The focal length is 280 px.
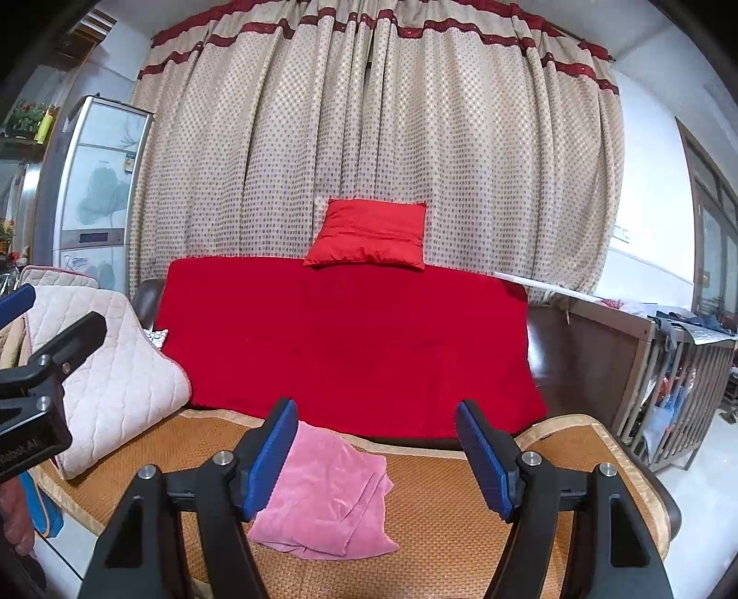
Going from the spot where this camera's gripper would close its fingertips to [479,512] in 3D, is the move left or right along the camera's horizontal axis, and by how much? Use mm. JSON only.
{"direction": "right", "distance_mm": 224}

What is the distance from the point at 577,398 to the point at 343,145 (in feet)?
4.601

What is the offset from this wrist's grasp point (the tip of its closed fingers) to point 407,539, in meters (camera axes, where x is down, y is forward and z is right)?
(0.360, 0.281, 0.060)

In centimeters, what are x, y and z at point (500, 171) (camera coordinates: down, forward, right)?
(-68.4, 104.3, 56.6)

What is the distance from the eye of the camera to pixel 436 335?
0.866 m

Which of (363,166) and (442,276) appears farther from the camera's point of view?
(363,166)

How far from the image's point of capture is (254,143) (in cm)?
103.8

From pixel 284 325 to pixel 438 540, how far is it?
0.763 m

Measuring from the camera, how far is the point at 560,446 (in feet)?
1.895

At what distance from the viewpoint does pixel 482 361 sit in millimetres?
848

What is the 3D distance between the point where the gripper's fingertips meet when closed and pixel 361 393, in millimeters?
707

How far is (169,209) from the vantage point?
109.5 centimetres

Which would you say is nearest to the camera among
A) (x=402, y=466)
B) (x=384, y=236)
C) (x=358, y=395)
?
(x=402, y=466)

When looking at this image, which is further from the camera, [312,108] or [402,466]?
[312,108]

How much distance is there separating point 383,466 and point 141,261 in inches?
62.95

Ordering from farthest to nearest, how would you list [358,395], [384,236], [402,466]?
[384,236] > [358,395] > [402,466]

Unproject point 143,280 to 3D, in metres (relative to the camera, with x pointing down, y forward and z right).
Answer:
(-0.246, 1.199, -1.301)

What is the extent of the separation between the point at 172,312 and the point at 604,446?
1539 millimetres

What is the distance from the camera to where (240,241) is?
115.6 centimetres

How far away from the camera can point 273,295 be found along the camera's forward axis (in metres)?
0.945

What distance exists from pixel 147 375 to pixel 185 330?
271 mm

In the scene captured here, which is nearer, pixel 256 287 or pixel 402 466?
pixel 402 466

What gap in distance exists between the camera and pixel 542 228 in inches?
41.60

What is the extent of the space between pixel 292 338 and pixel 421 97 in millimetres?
1217

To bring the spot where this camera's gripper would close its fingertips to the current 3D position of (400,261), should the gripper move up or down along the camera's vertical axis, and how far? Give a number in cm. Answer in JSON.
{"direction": "up", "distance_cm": 24.6}

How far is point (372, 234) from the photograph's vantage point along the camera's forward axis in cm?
102.5

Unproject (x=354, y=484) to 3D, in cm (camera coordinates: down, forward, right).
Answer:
(30.4, 47.9, -3.7)
